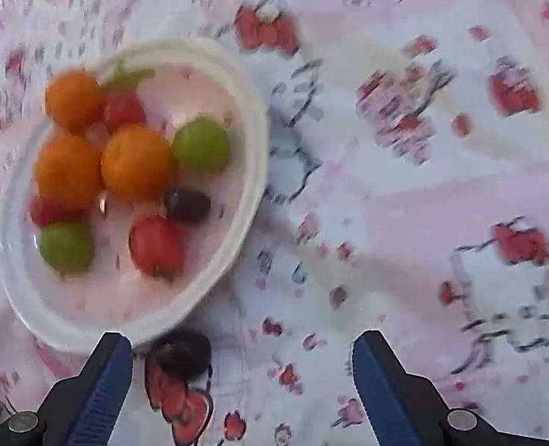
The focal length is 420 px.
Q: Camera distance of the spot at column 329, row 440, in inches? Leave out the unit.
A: 6.0
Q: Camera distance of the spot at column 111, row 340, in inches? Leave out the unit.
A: 4.2
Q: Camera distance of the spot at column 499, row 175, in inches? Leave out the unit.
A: 6.5
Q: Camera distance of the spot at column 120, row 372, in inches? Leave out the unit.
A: 4.1
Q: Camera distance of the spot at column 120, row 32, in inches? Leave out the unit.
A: 11.0
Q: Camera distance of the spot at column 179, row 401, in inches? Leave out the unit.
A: 7.3
